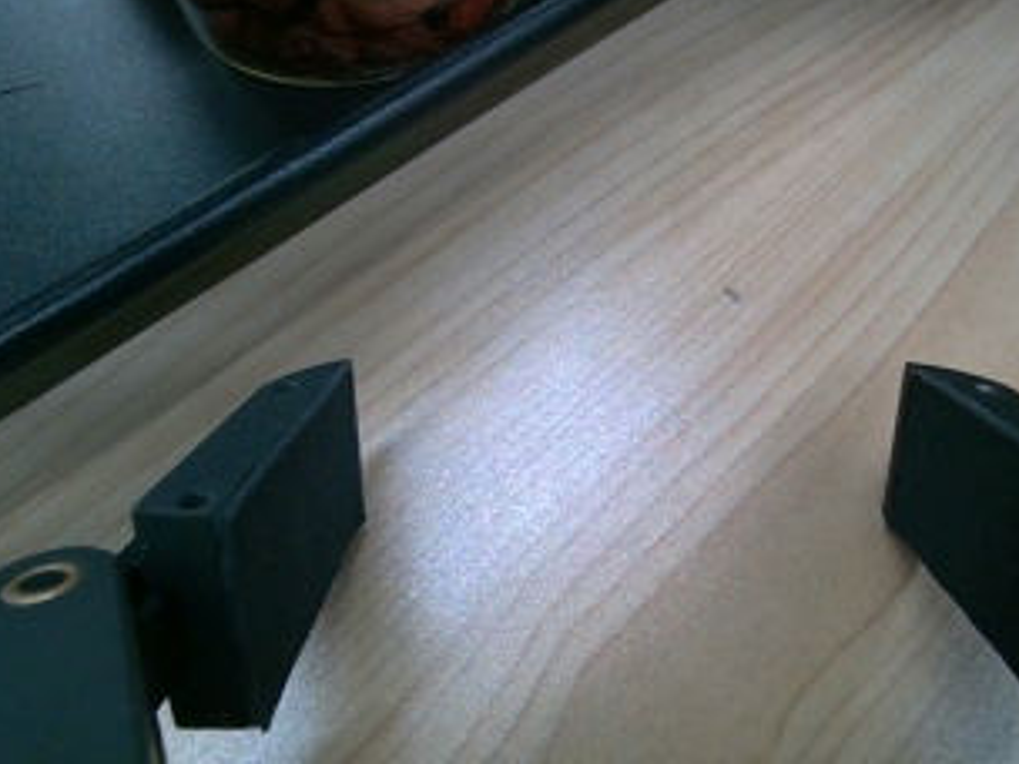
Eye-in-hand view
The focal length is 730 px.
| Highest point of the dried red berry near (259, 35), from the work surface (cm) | 2.0 |
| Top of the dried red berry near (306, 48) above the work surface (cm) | 2.0 |
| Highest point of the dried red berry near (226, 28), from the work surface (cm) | 2.0 |
